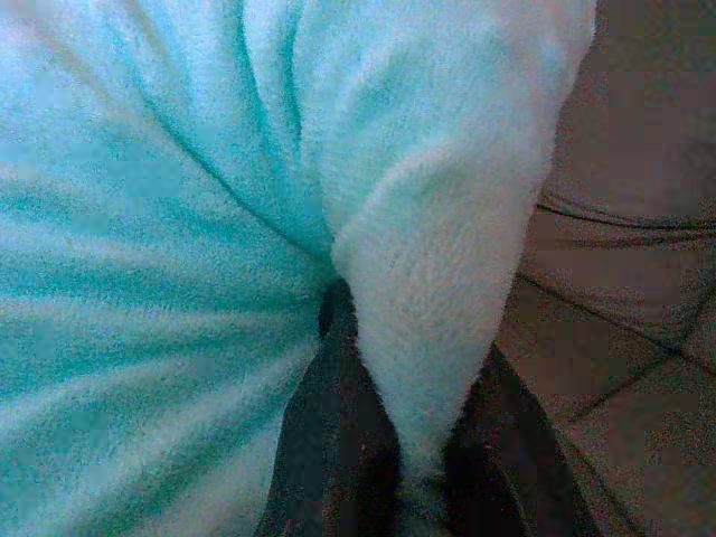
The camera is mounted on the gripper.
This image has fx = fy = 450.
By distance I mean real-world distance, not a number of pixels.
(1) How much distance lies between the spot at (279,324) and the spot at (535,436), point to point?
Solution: 5.4 centimeters
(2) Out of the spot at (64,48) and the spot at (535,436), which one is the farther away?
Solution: the spot at (64,48)
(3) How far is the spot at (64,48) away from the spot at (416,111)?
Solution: 7.2 centimeters
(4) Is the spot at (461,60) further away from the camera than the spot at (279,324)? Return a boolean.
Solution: false
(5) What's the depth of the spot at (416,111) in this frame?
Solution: 6.2 centimeters
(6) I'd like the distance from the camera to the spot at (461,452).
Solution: 6.1 centimeters
